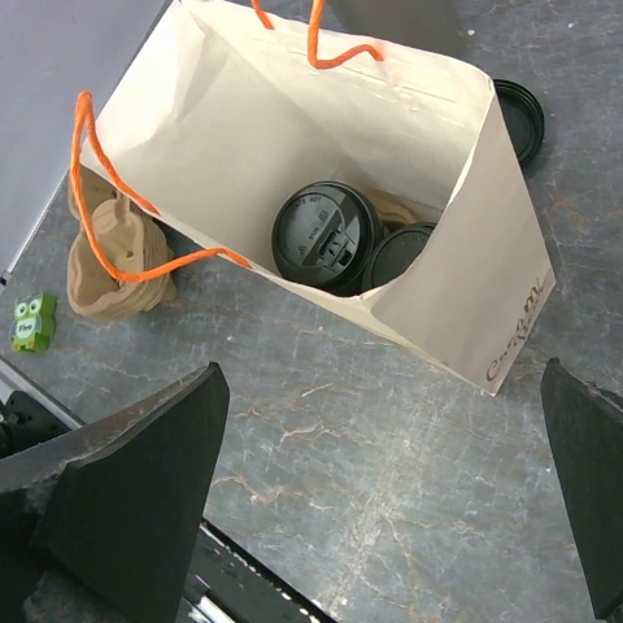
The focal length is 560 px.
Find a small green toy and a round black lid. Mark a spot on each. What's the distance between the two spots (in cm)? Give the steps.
Small green toy: pixel (34, 310), depth: about 67.5 cm
Round black lid: pixel (397, 252), depth: about 39.7 cm
Offset across the image: about 43.8 cm
Depth offset = 67.5 - 39.7 = 27.8 cm
Straight-line distance = sqrt(offset across the image^2 + depth offset^2) = sqrt(43.8^2 + 27.8^2) = 51.9 cm
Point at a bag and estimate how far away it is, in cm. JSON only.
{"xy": [240, 120], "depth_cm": 38.9}
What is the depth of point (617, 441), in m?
0.10
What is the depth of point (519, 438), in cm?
45.2
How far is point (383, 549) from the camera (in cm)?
46.7
